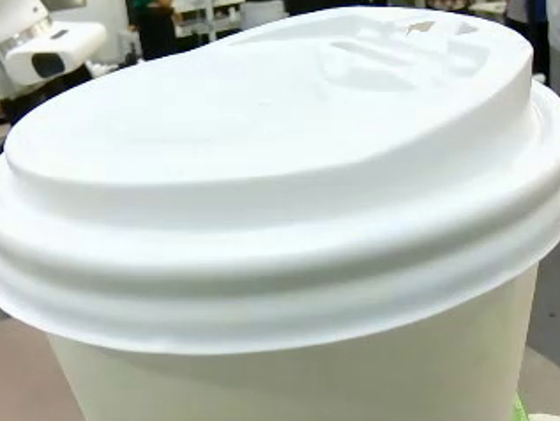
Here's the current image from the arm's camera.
(1) Farther one, the point at (x=101, y=7) or the point at (x=37, y=363)?
Solution: the point at (x=101, y=7)
(2) Determine whether the point at (x=543, y=4) or the point at (x=29, y=333) is closer to the camera.
Solution: the point at (x=29, y=333)
(3) What distance separates the point at (x=559, y=264) from the camera? (in feet)
Solution: 8.4 ft
